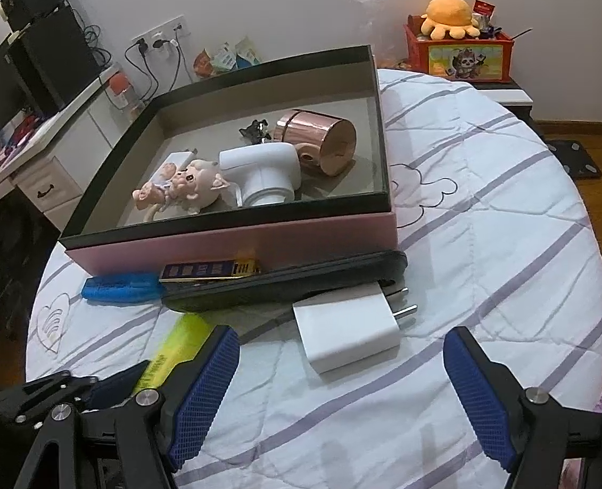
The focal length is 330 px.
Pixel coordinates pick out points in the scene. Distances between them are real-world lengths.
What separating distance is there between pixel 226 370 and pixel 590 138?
6.056 ft

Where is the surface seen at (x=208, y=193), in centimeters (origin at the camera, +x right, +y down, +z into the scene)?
(-7.7, -4.2, 26.4)

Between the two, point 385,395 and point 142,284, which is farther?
point 142,284

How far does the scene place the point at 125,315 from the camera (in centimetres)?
23.9

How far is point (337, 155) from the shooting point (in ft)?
0.82

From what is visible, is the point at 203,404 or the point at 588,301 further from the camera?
the point at 588,301

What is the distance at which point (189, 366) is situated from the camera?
0.09 m

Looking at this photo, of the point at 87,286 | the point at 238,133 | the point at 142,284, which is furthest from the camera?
the point at 238,133

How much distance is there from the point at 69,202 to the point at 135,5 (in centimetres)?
78.2

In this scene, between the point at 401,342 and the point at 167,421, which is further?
the point at 401,342

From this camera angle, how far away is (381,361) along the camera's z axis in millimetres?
166

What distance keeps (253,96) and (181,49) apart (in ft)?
3.28

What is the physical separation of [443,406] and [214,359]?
0.12 meters

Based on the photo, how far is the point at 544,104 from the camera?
106.2cm

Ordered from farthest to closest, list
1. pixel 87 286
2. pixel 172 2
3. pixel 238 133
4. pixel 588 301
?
pixel 172 2 > pixel 238 133 > pixel 87 286 > pixel 588 301

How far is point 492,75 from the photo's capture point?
2.715ft

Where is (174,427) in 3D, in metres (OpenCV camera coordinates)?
(-0.033, 0.045, 0.068)

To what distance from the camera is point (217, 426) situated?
16.7cm

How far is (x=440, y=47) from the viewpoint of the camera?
2.594 ft

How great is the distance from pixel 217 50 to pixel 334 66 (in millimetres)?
988

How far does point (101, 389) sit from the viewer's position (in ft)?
0.53

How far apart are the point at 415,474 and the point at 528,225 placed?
0.17 meters

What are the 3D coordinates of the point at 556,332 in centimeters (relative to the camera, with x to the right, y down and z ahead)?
(14.3, 5.1, 14.0)
